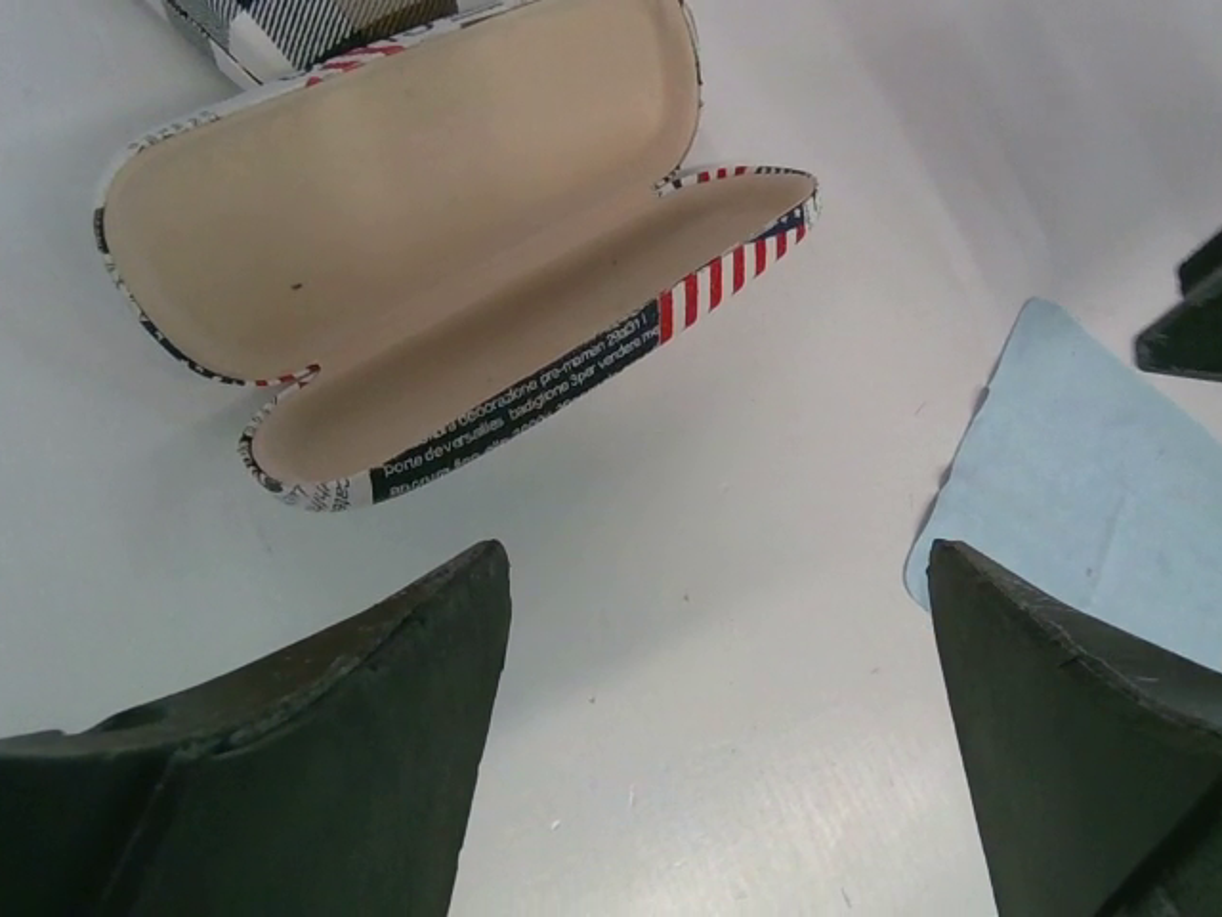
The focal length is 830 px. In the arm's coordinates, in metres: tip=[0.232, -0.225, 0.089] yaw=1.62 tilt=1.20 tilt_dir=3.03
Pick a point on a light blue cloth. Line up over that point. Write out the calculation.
Light blue cloth: pixel (1096, 495)
Going straight down, the gripper lands at: (606, 608)
Offset right in the image ≈ 0.180 m
Offset up in the image ≈ 0.047 m
Image right, in the arm's axes = (cos(yaw), sin(yaw)) = (cos(1.62), sin(1.62)) = (-0.049, 0.999)
Image up, in the arm's axes = (-sin(yaw), cos(yaw)) = (-0.999, -0.049)
Move = offset right · image right + offset up · image up = 0.180 · (-0.049, 0.999) + 0.047 · (-0.999, -0.049) = (-0.056, 0.178) m
Target = tip + move = (0.232, -0.225) + (-0.056, 0.178) = (0.176, -0.047) m
Length of the move = √((-0.056)² + 0.178²) = 0.187 m
Lined up before the move (within 0.02 m)? 0.187 ≥ 0.02, so no
